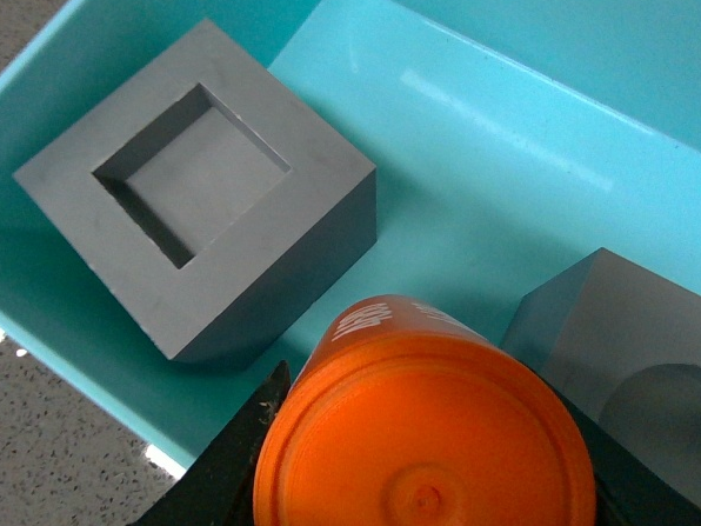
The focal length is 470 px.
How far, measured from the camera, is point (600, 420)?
133 millimetres

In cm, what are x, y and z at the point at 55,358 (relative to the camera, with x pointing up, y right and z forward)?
(-2.6, -7.9, 12.4)

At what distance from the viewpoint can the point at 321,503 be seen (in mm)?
61

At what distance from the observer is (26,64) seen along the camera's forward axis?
0.495 feet

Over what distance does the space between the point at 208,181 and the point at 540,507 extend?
0.491 ft

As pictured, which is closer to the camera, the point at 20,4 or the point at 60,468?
the point at 60,468

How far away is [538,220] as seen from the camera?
0.751 ft

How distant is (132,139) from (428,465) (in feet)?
0.499

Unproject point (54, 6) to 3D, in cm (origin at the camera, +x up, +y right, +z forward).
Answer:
(15.9, -18.3, 29.0)

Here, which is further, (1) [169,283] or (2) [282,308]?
(2) [282,308]

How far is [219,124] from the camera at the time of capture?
179mm

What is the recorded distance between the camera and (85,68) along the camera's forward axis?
16.8cm

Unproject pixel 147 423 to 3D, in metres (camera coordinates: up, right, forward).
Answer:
(-0.041, -0.052, 0.119)

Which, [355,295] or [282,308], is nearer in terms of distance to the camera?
[282,308]

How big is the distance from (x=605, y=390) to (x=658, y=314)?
0.093ft

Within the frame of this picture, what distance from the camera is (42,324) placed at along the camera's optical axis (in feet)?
0.447

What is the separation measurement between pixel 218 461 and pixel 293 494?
0.55 inches

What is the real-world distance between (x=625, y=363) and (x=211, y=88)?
16.2 centimetres

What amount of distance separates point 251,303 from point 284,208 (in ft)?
0.109

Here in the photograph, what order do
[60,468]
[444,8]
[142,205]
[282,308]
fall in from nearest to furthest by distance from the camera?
[142,205] → [282,308] → [60,468] → [444,8]

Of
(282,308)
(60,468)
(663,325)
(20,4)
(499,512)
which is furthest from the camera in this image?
(20,4)

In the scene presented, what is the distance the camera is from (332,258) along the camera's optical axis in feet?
0.630

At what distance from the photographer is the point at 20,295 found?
0.144 metres
